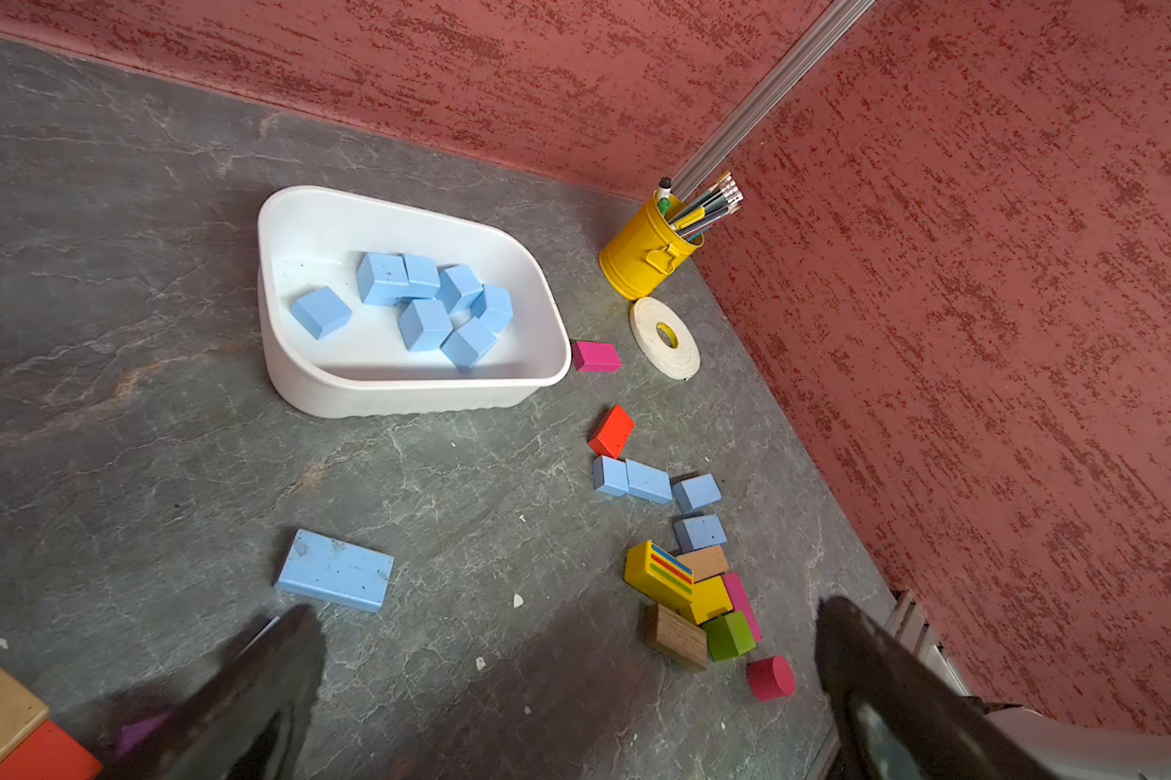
(1) Actual length of the light blue building block at (340, 573), please.
Solution: Around 2.3 inches
(2) what depth is the white plastic tub at
Solution: Around 15.7 inches
(3) Looking at this photo, what's the depth of the brick at (672, 634)?
Solution: Around 16.7 inches
